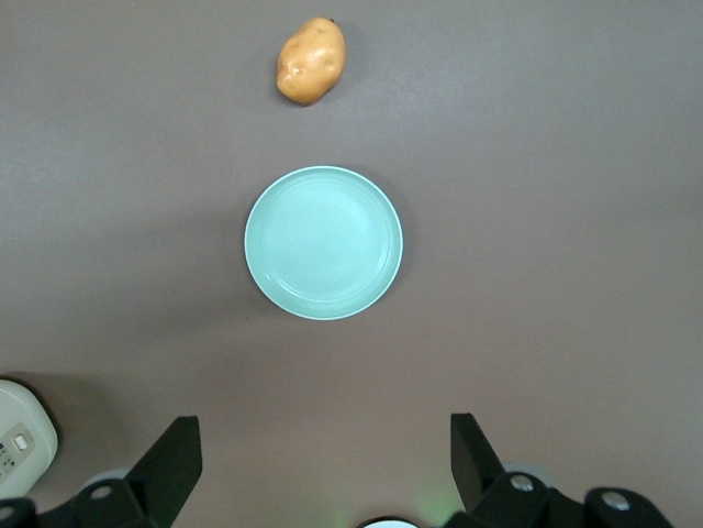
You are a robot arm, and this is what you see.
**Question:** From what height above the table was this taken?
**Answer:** It's 541 millimeters up.

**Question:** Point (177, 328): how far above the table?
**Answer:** It's 0 millimeters up.

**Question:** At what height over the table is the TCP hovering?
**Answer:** I'd estimate 407 millimeters.

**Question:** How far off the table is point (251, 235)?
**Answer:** It's 18 millimeters up.

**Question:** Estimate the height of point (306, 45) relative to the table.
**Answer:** It's 49 millimeters up.

